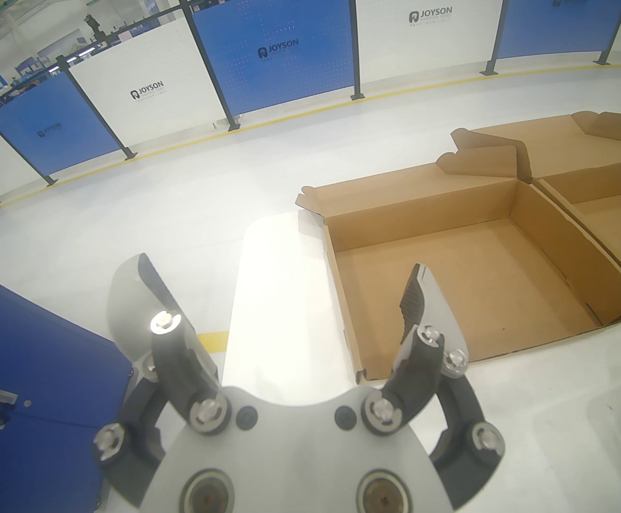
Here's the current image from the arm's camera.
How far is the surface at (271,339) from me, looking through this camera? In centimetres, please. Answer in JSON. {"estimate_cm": 32.7}
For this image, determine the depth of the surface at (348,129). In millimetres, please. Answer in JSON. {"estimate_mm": 2040}
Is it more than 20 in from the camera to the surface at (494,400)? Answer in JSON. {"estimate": false}
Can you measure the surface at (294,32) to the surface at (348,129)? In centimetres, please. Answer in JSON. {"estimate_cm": 92.9}
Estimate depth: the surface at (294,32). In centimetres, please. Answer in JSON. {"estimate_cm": 189.2}
